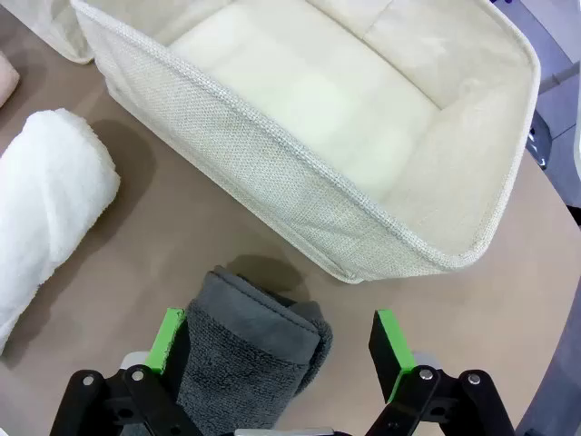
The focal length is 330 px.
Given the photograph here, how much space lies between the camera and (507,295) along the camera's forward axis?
0.30 metres

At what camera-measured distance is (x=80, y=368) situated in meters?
0.21

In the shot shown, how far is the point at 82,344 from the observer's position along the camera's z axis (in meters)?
0.21

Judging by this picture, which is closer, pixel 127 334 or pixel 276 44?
pixel 127 334

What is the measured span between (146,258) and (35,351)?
136 mm

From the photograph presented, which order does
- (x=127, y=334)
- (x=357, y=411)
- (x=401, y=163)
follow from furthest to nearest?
(x=401, y=163) > (x=357, y=411) > (x=127, y=334)

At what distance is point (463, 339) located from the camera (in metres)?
0.28

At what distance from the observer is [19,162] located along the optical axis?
0.15 m

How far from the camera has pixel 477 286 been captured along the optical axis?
0.29 m

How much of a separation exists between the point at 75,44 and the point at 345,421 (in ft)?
1.34

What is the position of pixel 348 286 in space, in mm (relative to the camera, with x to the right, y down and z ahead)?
(46, 50, 261)

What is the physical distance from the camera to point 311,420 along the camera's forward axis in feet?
0.80

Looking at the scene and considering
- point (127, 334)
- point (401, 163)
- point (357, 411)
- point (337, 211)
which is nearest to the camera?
point (337, 211)

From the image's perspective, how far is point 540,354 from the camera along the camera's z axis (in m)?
0.30

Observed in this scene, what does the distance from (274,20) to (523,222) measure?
347 millimetres

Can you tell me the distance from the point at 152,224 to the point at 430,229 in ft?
0.65

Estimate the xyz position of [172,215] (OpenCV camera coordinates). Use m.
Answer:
(-0.090, -0.007, 0.240)

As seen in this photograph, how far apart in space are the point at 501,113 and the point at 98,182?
28.4 cm

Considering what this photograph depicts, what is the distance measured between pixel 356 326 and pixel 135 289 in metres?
0.18

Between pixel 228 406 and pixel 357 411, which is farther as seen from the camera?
pixel 357 411

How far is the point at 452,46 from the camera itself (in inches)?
9.43

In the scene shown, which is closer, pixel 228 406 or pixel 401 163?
pixel 228 406

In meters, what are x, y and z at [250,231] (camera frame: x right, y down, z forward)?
(-0.032, 0.005, 0.251)
